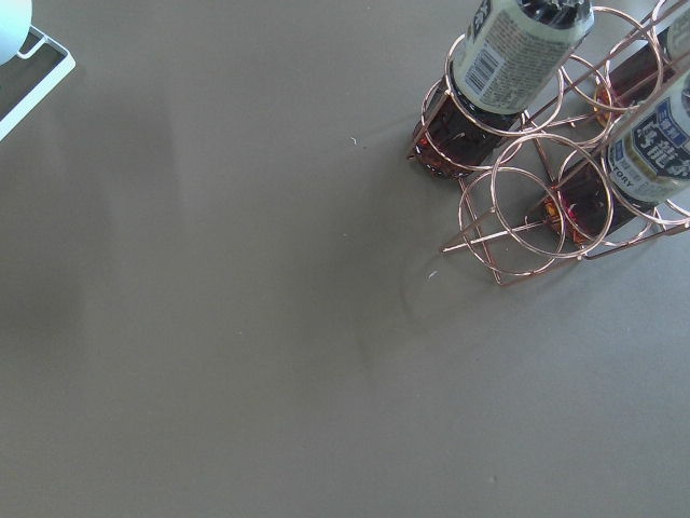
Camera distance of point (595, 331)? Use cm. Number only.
44.8
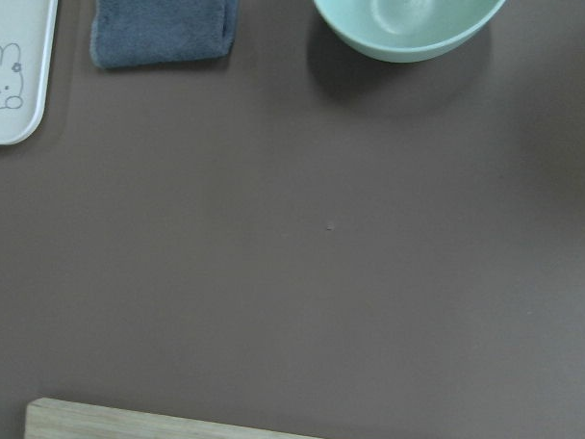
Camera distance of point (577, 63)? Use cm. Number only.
31.8
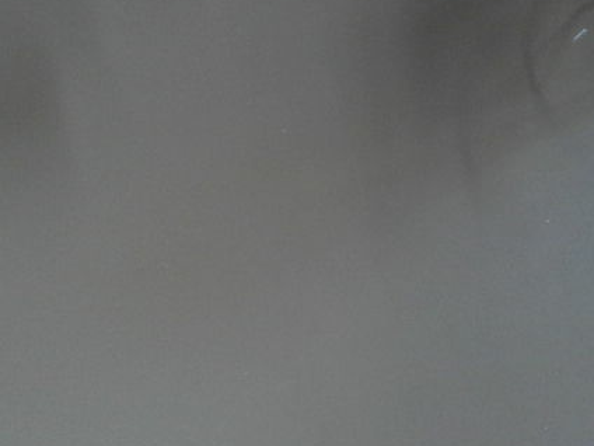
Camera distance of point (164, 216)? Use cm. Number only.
34.8
